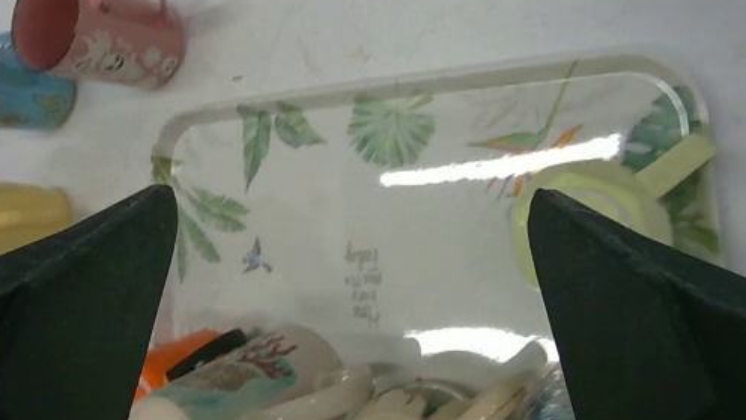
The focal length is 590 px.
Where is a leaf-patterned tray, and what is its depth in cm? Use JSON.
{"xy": [345, 211], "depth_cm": 45.5}
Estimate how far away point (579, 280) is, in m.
0.115
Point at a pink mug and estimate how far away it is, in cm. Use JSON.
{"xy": [112, 27], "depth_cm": 48.1}
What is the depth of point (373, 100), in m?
0.453
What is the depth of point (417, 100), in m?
0.437
